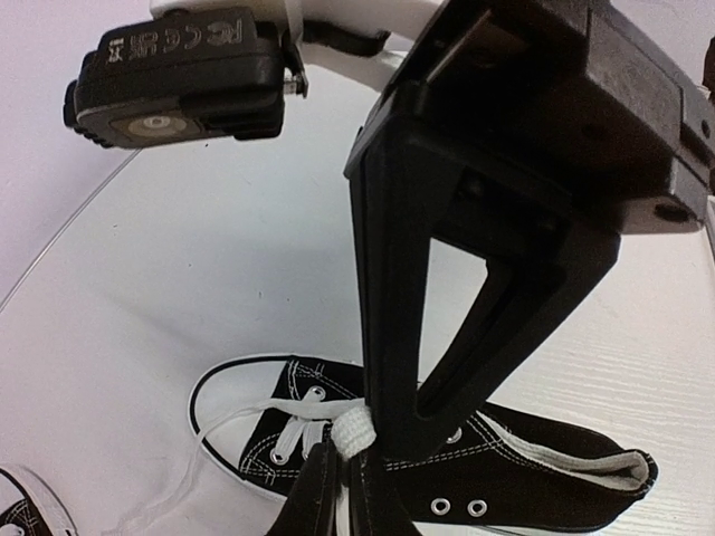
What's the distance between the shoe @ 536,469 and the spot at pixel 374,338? 12.8cm
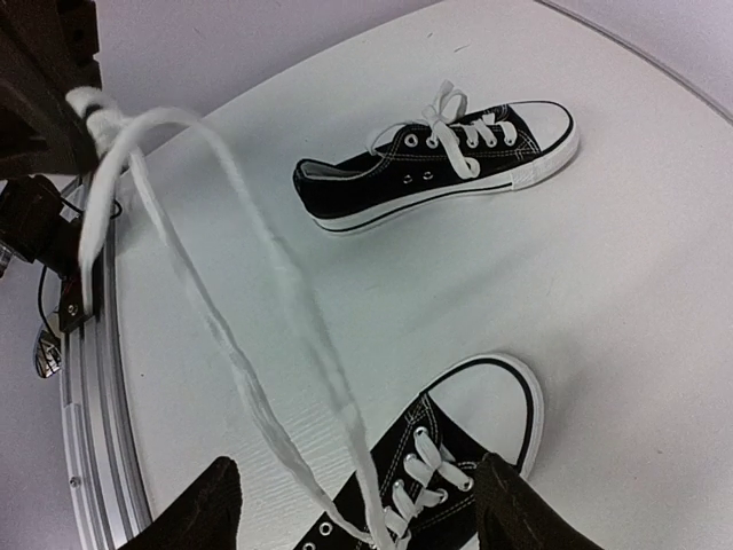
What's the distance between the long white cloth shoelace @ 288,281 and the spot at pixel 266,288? 2.1cm
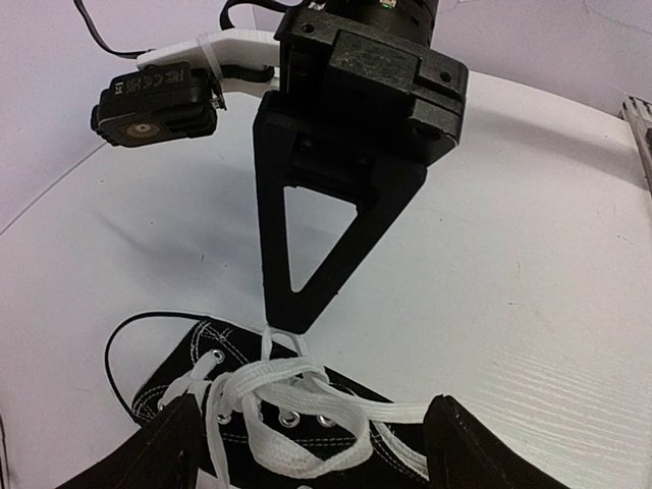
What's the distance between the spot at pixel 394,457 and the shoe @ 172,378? 11.8cm
